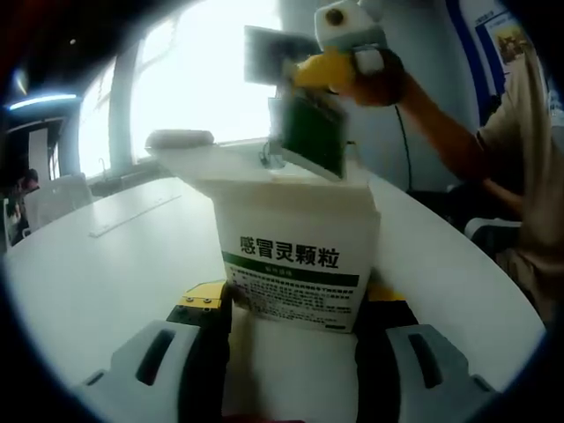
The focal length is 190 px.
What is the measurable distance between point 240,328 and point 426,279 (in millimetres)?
152

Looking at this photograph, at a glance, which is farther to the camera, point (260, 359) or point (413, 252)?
point (413, 252)

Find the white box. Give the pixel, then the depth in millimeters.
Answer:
(295,257), 79 millimeters

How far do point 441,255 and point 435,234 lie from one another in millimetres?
53

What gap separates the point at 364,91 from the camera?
0.536 ft

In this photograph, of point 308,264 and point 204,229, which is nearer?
point 308,264

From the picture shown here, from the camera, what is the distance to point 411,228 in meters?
0.212

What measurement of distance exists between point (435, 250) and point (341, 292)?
154 millimetres

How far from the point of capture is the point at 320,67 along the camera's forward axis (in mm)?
96

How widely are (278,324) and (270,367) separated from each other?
32mm

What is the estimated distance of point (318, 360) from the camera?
7.4cm

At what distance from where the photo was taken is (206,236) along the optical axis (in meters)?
0.206

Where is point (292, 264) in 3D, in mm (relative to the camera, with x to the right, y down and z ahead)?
(2, 26, 81)

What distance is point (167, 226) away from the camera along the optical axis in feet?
0.750

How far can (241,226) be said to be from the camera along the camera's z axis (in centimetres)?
8.2

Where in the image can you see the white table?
(106,264)

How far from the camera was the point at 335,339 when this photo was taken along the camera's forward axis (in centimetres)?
8.7

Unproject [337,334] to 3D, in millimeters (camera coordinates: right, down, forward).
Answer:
(30, 76, 91)
